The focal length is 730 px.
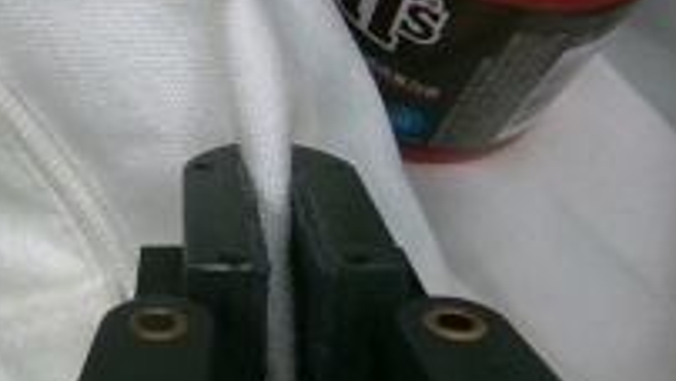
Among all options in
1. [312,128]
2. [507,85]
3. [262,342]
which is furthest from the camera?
[507,85]

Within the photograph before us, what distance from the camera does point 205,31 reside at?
10.8cm

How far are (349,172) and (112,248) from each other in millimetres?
54

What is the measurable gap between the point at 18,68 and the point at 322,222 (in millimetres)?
69

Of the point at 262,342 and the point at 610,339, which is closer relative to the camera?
the point at 262,342

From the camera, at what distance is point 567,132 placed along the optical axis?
0.18 metres

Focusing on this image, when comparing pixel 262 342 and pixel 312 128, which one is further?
pixel 312 128

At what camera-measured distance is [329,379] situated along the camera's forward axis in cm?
8.0

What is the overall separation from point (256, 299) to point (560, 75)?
0.309 ft

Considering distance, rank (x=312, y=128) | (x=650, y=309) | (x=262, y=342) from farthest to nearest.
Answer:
(x=650, y=309) → (x=312, y=128) → (x=262, y=342)

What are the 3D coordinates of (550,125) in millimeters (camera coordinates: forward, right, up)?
(185, 49, 16)

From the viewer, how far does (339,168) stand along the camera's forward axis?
0.10 metres

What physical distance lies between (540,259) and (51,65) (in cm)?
11.1

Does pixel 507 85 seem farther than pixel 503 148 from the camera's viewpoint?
No

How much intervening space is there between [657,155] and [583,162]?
1.8 cm

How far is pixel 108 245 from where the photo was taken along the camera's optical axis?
12.9cm

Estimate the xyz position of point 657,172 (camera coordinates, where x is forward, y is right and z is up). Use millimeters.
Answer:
(184, 72, 5)

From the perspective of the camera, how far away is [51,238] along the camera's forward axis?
0.14 metres

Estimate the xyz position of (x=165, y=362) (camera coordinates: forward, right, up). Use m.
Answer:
(0.064, -0.015, -0.015)

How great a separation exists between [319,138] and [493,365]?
0.06 metres

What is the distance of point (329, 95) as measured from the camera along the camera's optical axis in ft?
0.39

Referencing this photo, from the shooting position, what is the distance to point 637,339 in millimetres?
164

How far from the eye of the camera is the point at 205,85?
110mm
